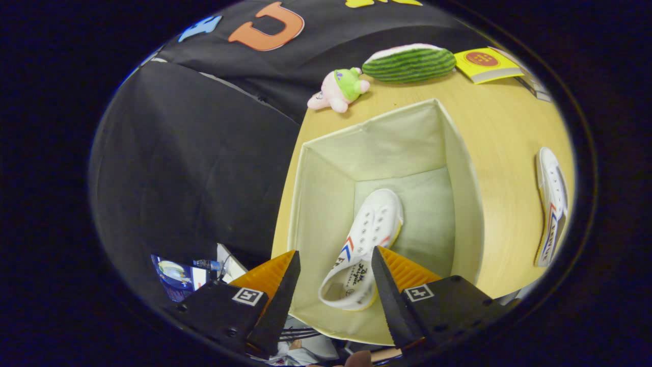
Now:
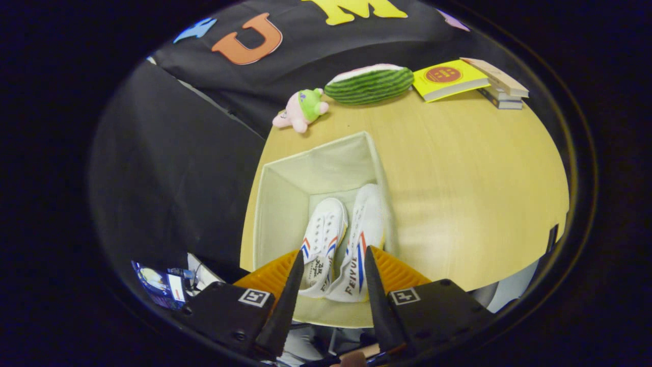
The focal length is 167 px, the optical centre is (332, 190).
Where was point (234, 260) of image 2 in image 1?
[267, 252]
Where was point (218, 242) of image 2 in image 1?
[250, 232]
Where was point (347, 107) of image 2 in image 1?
[390, 86]
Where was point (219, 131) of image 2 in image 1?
[250, 119]
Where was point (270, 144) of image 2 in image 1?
[306, 127]
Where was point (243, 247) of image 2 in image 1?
[275, 239]
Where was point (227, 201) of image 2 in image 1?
[262, 190]
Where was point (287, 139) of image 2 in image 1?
[324, 121]
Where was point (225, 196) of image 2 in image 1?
[259, 185]
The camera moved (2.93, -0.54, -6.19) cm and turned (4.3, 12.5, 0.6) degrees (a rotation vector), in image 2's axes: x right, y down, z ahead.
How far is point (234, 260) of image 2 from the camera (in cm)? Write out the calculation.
Match in image 1: (267, 252)
Lens distortion: too large to triangulate
Depth by eye ≈ 86.8 cm
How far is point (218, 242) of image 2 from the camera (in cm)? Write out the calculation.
Match in image 1: (250, 232)
Lens distortion: too large to triangulate
Depth by eye ≈ 79.4 cm
